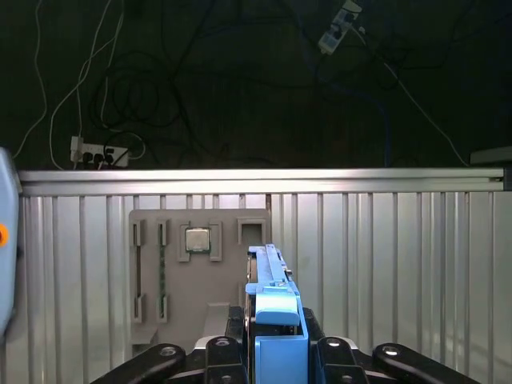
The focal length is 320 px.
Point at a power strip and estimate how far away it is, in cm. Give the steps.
Position in the image: (78, 148)
Endpoints: (71, 148), (128, 155)
Size in pixels = sqrt((128 - 71)^2 + (155 - 148)^2) = 57 px
True size: about 22.2 cm
Depth = focal length * true size / size in pixels = 320 * 22.2 / 57 = 124.6 cm
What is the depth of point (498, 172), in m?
0.50
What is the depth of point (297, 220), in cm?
48.6
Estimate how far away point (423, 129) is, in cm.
133.9
